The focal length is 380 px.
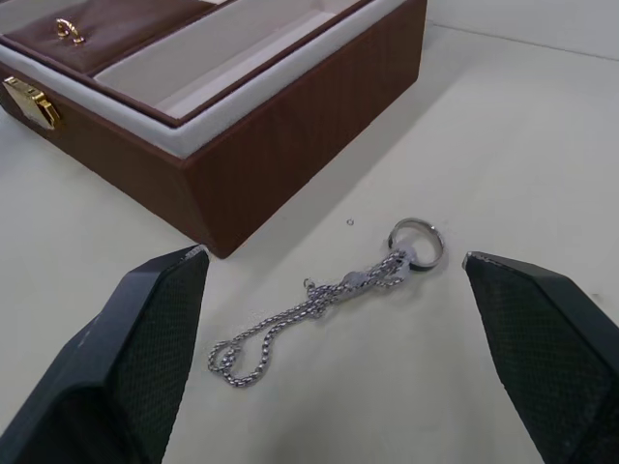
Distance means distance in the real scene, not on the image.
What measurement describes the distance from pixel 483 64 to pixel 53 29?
0.789 feet

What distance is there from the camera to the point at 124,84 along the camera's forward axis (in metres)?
0.165

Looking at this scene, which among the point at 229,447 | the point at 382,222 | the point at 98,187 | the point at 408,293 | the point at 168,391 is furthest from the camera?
the point at 98,187

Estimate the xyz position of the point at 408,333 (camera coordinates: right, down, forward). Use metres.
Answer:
(0.033, 0.034, 0.127)

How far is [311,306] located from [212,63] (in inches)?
5.61

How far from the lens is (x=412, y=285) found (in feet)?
0.458

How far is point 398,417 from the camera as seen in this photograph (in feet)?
0.359

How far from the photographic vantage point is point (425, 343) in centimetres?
12.4

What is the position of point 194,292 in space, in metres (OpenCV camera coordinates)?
(-0.028, 0.014, 0.091)

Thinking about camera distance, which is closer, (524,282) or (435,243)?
(524,282)

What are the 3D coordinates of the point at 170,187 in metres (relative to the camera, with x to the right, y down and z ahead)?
(-0.051, -0.017, 0.139)

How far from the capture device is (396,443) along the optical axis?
10.5cm

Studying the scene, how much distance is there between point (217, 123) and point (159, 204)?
0.055m

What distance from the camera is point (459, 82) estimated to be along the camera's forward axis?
0.227 metres

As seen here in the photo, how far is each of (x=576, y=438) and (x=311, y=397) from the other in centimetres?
7.2

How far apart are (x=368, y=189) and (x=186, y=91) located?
0.107 meters

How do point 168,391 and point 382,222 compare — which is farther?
point 382,222

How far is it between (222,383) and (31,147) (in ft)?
0.656

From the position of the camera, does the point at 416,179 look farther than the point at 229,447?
Yes

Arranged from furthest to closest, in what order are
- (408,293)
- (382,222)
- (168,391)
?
(382,222) → (408,293) → (168,391)

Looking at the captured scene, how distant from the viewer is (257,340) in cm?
13.1

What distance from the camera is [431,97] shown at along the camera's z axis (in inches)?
8.65

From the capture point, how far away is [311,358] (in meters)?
0.125
